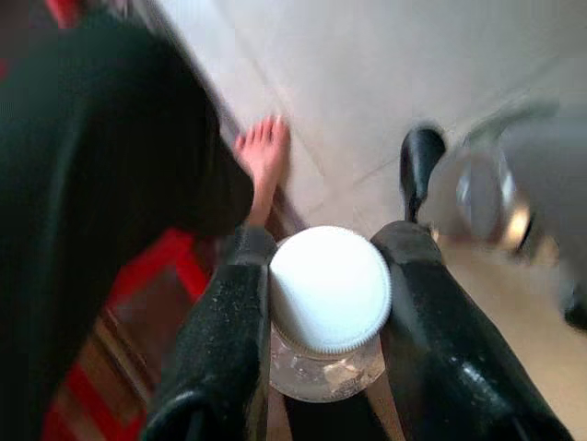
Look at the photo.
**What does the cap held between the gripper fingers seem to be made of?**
White plastic

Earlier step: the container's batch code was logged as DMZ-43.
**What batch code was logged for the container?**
The batch code logged for the container was DMZ-43.

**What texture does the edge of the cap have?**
The edge of the cap has fine ridges running around it.

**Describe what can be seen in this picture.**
Two black gripper fingers hold a clear container with a round white cap, seen from above. Below them is a pale tiled floor with a person's bare foot and a leg in dark clothing on the left. Some red bars are at the lower left, and a blurry grey and metallic object is on the right.

**10in: is the point at (288, 107) farther than that from the camera?**
Yes.

